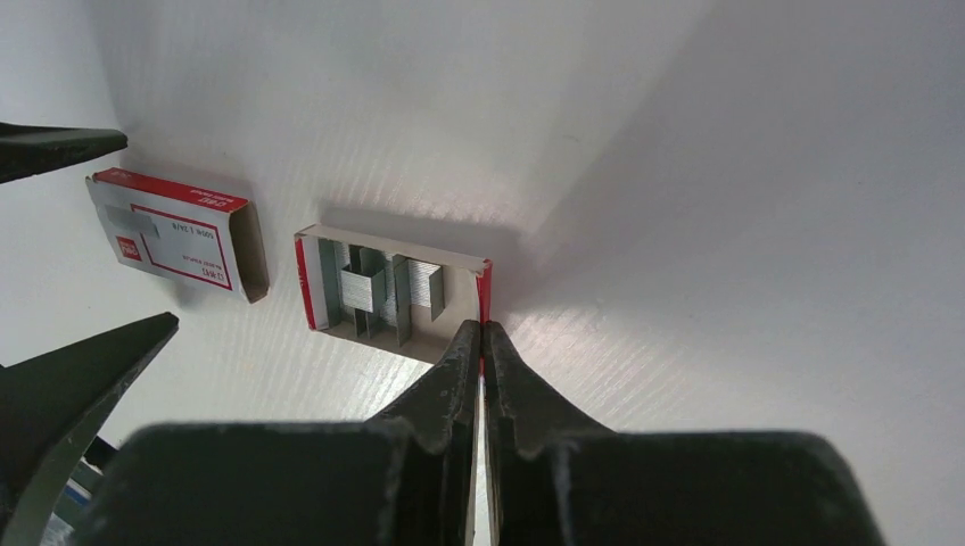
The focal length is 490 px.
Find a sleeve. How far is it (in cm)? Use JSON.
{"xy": [183, 233], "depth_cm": 17.6}
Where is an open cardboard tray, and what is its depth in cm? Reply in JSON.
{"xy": [321, 296], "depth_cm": 16.5}
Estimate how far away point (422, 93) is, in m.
0.13
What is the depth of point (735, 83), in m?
0.11
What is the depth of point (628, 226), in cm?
13.1
